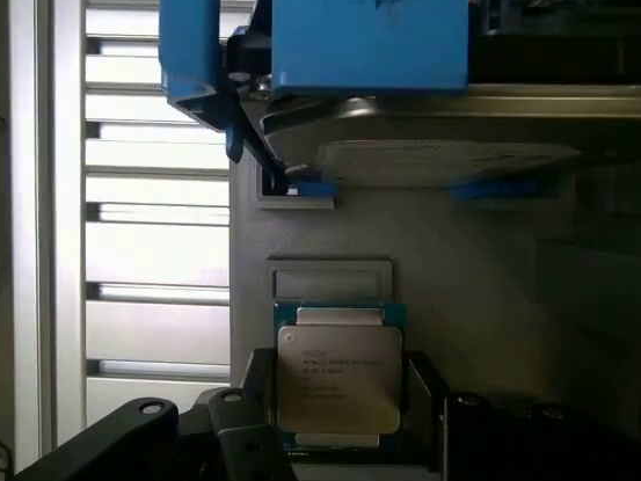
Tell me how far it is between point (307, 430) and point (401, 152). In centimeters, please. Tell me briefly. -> Looks like 8.9 centimetres.
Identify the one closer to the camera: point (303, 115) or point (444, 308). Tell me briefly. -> That's point (303, 115).
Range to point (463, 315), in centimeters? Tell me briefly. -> Close to 21.9 centimetres.
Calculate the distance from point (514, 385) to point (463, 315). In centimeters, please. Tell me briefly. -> Estimated: 4.2 centimetres.
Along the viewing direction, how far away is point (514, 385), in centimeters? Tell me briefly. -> Roughly 22.2 centimetres.
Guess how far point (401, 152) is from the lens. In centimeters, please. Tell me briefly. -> It's roughly 10.8 centimetres from the lens.
